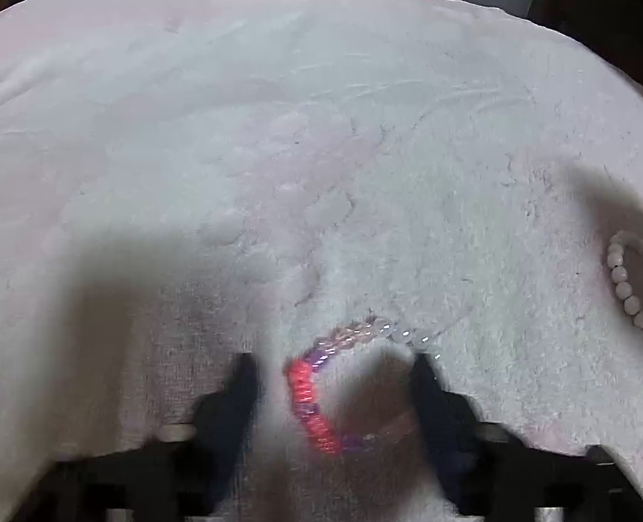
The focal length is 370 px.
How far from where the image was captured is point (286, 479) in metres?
0.107

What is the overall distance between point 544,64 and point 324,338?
0.404 metres

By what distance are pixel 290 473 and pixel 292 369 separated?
0.038 metres

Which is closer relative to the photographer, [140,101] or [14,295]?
[14,295]

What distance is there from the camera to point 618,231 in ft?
0.578

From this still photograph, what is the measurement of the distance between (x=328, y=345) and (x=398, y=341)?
0.027 metres

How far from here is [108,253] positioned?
15.7 centimetres

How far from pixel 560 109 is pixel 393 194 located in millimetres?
215

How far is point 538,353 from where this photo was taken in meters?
0.132

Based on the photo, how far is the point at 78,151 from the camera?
0.668 ft

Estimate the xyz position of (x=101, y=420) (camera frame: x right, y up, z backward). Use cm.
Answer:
(-8.4, -6.0, -11.4)

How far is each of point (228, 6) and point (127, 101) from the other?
9.51 inches

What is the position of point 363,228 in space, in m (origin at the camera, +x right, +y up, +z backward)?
(0.019, 0.015, -0.166)

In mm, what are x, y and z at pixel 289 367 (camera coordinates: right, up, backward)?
(-12, -38, -130)

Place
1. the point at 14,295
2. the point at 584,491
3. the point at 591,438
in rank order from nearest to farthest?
the point at 584,491, the point at 591,438, the point at 14,295

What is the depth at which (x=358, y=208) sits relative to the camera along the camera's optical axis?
0.566ft

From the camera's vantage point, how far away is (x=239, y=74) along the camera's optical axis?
25.2cm

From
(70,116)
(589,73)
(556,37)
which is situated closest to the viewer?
(70,116)

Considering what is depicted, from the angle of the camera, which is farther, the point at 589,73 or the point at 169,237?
the point at 589,73

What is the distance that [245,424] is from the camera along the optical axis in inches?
3.88

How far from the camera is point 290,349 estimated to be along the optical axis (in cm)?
13.4

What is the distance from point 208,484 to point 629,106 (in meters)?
0.522

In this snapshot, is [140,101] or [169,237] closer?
[169,237]
